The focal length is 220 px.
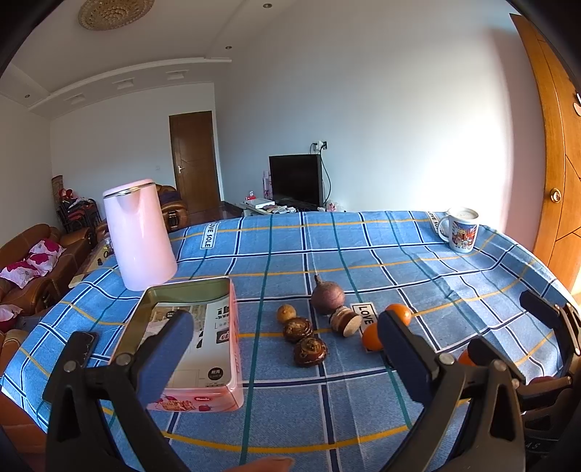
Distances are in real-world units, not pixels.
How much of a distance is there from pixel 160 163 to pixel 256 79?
243.4 cm

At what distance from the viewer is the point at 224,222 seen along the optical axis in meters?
0.566

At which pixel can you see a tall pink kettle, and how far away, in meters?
(138, 234), 0.364 meters

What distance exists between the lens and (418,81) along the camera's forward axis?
86.3 centimetres

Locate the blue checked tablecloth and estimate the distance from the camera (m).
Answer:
(326, 254), 0.485 m

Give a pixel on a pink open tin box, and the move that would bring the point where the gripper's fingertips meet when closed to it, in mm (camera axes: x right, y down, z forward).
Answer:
(208, 345), offset (-100, 94, 134)

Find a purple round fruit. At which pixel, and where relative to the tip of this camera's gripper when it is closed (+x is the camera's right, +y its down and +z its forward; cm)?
[326,298], offset (5.8, 3.3, 16.4)

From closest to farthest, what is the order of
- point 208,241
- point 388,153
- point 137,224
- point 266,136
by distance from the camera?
point 137,224 < point 208,241 < point 388,153 < point 266,136

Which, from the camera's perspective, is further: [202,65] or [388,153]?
[202,65]

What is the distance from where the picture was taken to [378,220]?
1.783 ft

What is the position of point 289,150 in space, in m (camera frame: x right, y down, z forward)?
(0.060, -1.036, 2.185)

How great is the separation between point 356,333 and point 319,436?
150mm

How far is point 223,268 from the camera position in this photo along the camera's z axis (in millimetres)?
462

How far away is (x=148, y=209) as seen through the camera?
14.67 inches

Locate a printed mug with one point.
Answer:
(459, 230)

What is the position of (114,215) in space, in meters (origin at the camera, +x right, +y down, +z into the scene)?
(-0.324, -0.062, 0.330)

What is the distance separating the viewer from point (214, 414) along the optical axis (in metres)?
0.172

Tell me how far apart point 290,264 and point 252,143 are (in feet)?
9.350

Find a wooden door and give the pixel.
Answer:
(551, 152)

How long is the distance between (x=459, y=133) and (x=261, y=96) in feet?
7.681

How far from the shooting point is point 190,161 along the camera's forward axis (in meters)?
3.916

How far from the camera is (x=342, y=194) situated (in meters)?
1.762
